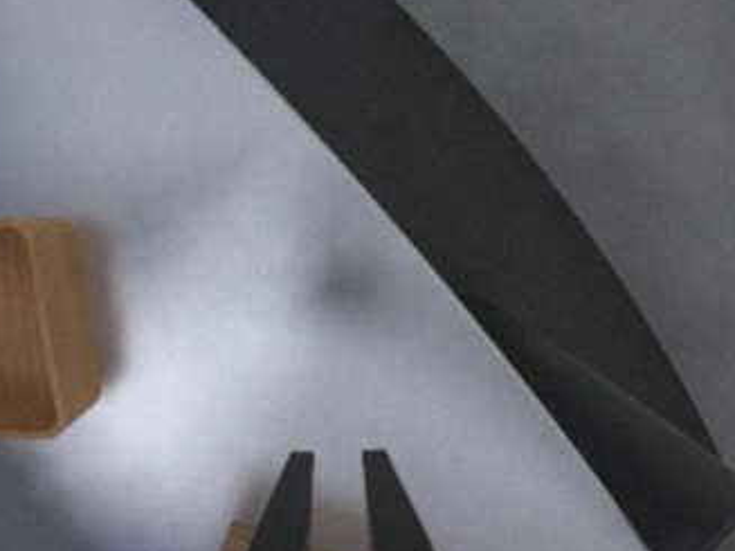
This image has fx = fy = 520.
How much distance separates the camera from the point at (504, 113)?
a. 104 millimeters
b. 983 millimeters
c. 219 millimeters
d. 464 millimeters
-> b.
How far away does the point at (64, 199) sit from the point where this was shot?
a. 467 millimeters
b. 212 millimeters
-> b.
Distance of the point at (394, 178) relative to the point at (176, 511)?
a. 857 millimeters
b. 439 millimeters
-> a.
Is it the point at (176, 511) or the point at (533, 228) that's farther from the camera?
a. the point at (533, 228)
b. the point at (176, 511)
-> a.
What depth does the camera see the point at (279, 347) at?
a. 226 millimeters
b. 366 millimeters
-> a.
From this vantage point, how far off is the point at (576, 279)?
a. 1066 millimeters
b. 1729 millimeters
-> a.
